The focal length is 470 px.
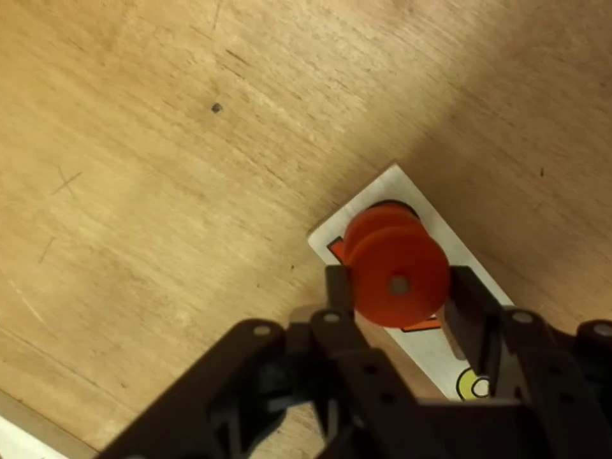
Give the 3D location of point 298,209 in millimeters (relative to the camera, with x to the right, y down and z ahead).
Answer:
(-3, -10, 222)

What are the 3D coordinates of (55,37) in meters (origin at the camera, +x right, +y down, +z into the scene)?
(-0.112, -0.086, 0.212)

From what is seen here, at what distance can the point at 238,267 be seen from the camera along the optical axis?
0.762ft

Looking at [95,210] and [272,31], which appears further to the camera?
[95,210]

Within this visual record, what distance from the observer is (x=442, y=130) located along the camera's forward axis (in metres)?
0.207

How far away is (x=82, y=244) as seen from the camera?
23.7 centimetres

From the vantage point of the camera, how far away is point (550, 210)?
0.692ft

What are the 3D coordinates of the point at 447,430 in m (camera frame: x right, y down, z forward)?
(0.026, 0.038, 0.087)

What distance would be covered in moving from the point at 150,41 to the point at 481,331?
180mm

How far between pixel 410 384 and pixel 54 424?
7.90 inches

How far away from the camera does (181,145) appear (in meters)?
0.219

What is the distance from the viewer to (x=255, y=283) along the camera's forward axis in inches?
9.20

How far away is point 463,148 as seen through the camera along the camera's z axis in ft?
0.682

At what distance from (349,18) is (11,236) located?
0.195m

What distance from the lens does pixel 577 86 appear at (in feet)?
0.646

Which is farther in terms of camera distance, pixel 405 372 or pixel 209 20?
pixel 405 372

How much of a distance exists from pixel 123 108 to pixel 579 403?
0.682 ft

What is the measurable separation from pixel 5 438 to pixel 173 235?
0.499 feet

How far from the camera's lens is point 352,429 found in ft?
0.282

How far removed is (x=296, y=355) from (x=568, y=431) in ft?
0.202

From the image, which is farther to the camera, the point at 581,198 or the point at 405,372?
the point at 405,372
